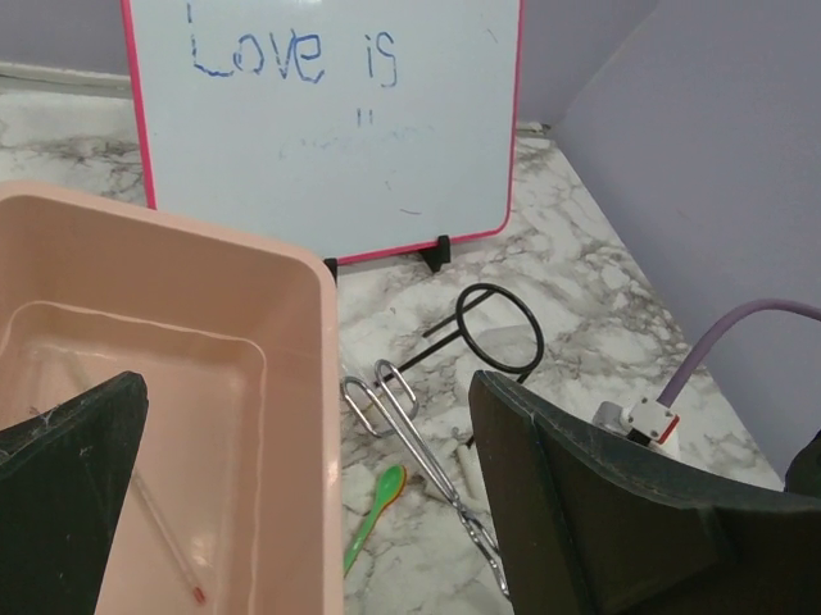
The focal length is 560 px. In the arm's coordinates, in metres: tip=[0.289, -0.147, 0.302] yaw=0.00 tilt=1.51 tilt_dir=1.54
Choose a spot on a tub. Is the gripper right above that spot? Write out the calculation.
Tub: pixel (327, 424)
Spot straight below the gripper: (154, 582)
Error right in the image ≈ 0.064 m
Error up in the image ≈ 0.062 m
Image right, in the arm's axes = (cos(yaw), sin(yaw)) = (cos(0.00), sin(0.00)) = (1.000, 0.000)
Image up, in the arm's axes = (-sin(yaw), cos(yaw)) = (0.000, 1.000)
Move = error right × image right + error up × image up = 0.064 × (1.000, 0.000) + 0.062 × (0.000, 1.000) = (0.064, 0.062) m
New position = tip + move = (0.289, -0.147) + (0.064, 0.062) = (0.353, -0.085) m
Length of the move = √(0.064² + 0.062²) = 0.089 m
Lined up (within 0.02 m)? 0.089 ≥ 0.02, so no
